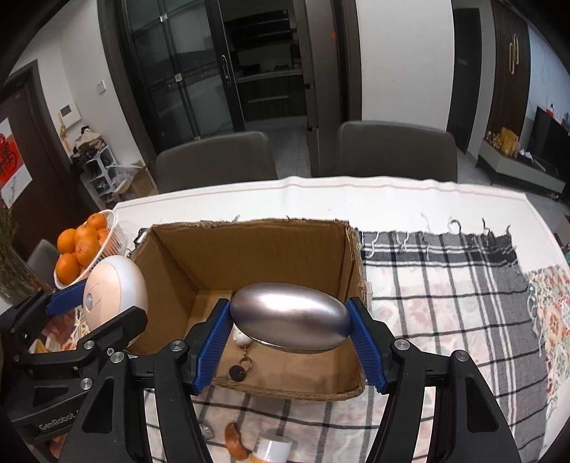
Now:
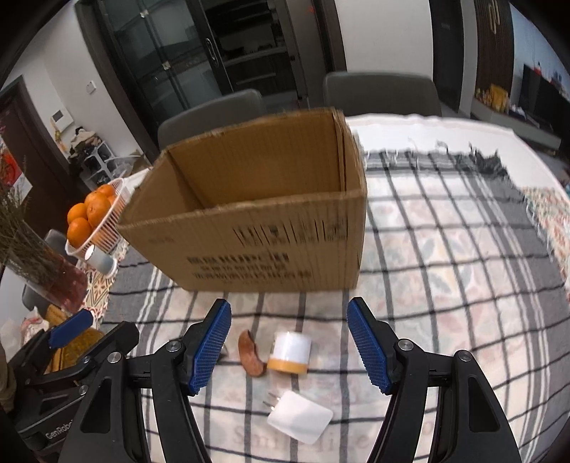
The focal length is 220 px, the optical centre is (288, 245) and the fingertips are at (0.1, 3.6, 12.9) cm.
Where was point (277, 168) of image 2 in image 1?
[275, 268]
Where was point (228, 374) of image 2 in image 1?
[214, 452]
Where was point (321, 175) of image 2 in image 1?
[321, 280]
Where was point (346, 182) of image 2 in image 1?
[347, 294]
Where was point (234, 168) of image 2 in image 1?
[228, 261]
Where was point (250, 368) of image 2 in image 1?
[234, 453]
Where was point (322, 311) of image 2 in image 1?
[305, 416]
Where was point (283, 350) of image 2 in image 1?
[265, 453]
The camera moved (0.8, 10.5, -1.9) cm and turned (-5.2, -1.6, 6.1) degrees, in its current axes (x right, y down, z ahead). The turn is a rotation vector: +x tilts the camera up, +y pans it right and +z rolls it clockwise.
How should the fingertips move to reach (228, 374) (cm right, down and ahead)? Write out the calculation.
In image 1: (214, 452)
Lens distortion: too large to triangulate
Estimated depth ≈ 21.7 cm
Right of the camera ≈ -7.0 cm
Down from the camera ≈ 15.0 cm
From the fingertips = (right, down, depth) − fingertips = (-7.0, 15.0, 21.7) − (0.1, 3.6, 12.9) = (-7.1, 11.4, 8.8) cm
Between the fingers? no
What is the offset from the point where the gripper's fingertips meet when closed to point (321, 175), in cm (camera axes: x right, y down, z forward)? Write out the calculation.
In image 1: (321, 280)
Lens distortion: small
Corrected for the turn = (321, 280) rotated by (5.2, 1.6, -6.1) degrees = (329, 256)
Shift in y = 256 − 175 = 81 px
Pixels from centre = 256 − 245 = 11 px
Depth = (focal length × move down − pixels from centre × move ahead) / shift = (220 × 10.5 − 11 × (-1.9)) / 81 = (2310 − (-20.9)) / 81 = 2330.9 / 81 = 28.8 cm
Right of the camera ≈ 4.6 cm
Down from the camera ≈ -9.6 cm
From the fingertips = (right, down, depth) − fingertips = (4.6, -9.6, 28.8) − (0.1, 3.6, 12.9) = (4.5, -13.2, 15.9) cm
Between the fingers? no
